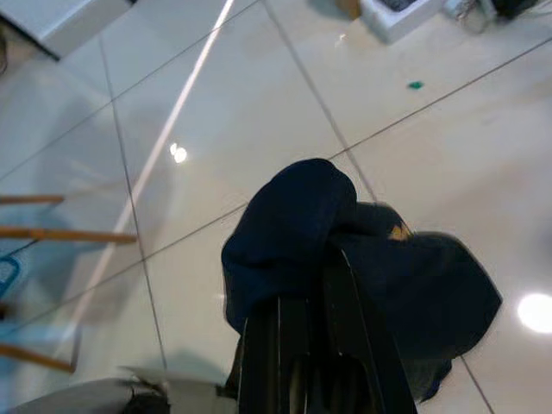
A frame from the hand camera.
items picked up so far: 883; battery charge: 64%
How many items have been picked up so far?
883 items
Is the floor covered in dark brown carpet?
No, the floor is made of pale, shiny tiles.
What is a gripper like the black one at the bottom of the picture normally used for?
Grasping and picking up objects
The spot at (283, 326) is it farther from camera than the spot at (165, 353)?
no
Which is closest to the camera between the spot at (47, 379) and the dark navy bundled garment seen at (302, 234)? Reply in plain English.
The nearer one is the dark navy bundled garment seen at (302, 234).
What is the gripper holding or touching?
A dark navy piece of fabric
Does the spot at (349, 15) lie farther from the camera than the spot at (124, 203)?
no
